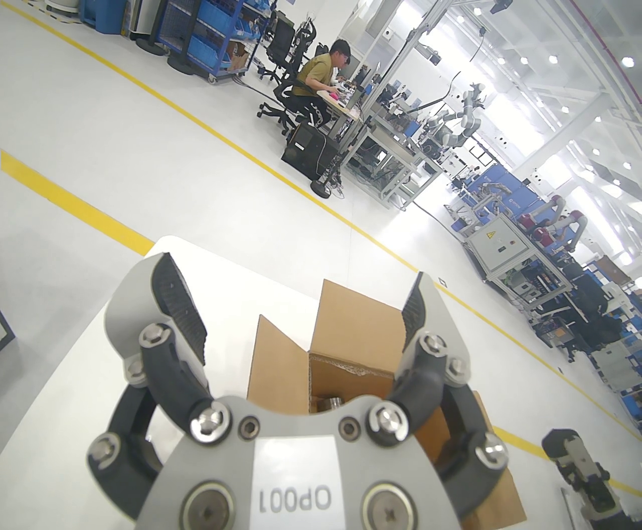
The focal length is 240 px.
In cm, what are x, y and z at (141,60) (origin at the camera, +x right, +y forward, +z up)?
(-173.0, 235.5, 211.9)

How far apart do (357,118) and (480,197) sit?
15.984ft

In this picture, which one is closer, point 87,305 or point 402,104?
point 87,305

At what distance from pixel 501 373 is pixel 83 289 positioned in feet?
11.277

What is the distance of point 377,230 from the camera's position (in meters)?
2.899

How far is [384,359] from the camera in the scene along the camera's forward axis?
421mm

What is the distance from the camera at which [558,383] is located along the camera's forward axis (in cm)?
312.2

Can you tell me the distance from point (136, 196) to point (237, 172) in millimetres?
890

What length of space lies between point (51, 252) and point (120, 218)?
0.346 meters

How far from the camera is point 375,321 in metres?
0.449

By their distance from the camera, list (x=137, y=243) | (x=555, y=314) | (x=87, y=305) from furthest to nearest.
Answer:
(x=555, y=314) > (x=137, y=243) > (x=87, y=305)

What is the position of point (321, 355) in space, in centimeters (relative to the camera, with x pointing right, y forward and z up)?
(2.4, 36.1, -14.2)

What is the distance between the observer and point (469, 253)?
470.9 cm

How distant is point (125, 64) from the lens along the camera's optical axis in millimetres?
2138

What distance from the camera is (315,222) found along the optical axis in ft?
7.332

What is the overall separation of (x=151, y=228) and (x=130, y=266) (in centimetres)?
28.1

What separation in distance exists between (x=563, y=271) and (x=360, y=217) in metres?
3.777

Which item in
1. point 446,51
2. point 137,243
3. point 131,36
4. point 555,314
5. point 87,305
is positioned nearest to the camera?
point 87,305

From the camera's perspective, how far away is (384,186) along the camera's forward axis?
401.2 centimetres

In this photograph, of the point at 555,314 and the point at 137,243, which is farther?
the point at 555,314

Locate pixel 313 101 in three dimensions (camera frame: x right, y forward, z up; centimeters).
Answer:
(10.7, 290.1, 196.9)

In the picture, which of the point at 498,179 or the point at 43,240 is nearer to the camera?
the point at 43,240

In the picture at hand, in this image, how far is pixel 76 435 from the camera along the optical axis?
0.923 ft
